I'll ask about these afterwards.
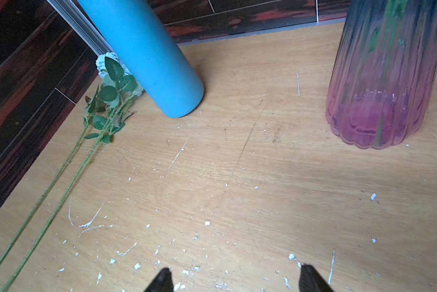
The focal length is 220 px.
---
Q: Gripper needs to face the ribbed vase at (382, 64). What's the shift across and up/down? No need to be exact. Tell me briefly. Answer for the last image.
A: 14 centimetres right and 7 centimetres up, then it's aligned.
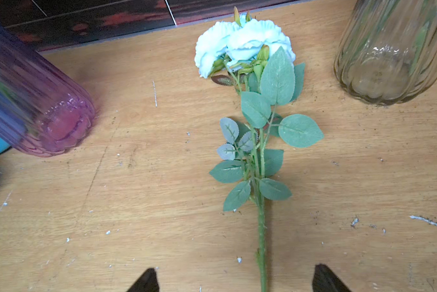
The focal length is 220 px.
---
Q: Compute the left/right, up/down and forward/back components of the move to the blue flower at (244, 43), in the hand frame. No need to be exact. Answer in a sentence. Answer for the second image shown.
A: It needs 1 centimetre right, 8 centimetres up and 19 centimetres forward.
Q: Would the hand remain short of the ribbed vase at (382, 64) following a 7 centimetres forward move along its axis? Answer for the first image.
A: yes
